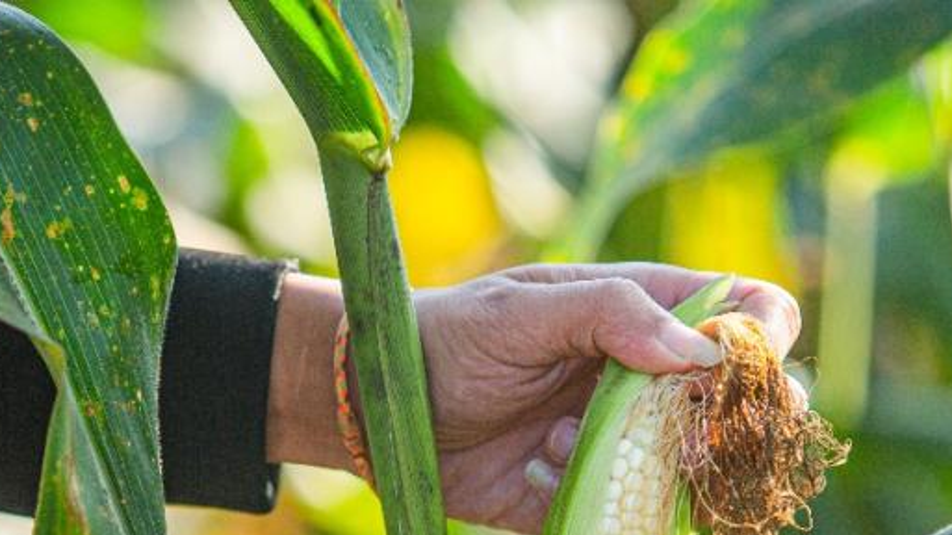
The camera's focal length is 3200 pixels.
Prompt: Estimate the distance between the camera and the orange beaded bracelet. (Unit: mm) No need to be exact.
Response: 1145

